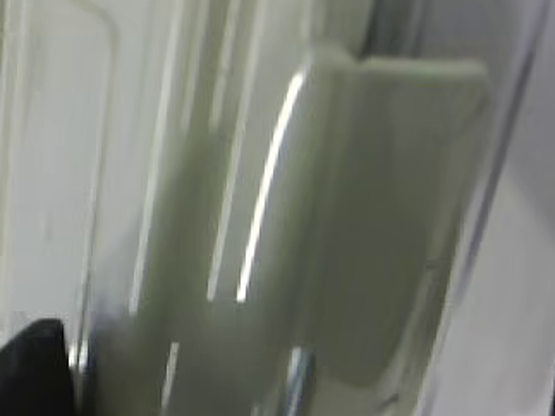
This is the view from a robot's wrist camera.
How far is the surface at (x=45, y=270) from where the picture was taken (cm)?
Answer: 13.7 centimetres
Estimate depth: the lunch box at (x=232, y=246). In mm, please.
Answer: 95 millimetres
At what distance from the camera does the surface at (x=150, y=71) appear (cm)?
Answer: 10.2 centimetres
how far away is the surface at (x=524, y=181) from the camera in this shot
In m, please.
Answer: 0.136 metres
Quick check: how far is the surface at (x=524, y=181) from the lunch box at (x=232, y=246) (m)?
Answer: 0.062 metres
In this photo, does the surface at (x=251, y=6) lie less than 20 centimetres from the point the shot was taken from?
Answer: Yes
